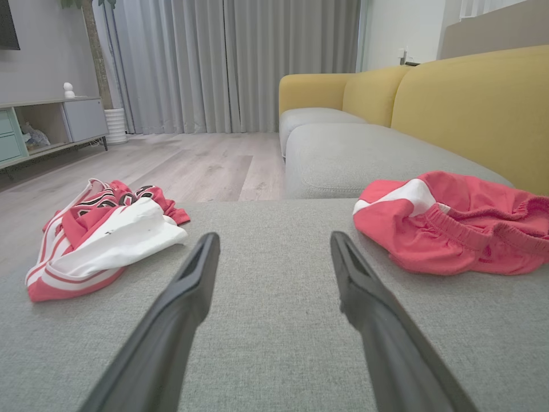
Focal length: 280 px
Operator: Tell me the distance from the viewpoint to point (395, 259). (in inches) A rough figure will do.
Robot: 10 in
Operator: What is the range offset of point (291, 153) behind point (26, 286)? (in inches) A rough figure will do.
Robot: 34 in
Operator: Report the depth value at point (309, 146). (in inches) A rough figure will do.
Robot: 41 in
